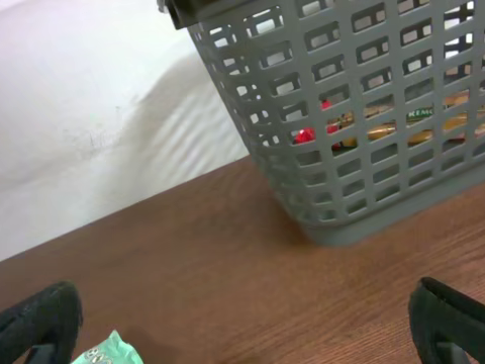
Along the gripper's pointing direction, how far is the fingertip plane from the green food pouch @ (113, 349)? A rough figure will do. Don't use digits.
Fourteen centimetres

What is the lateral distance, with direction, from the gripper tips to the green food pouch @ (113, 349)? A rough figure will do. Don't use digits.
Left by thirteen centimetres

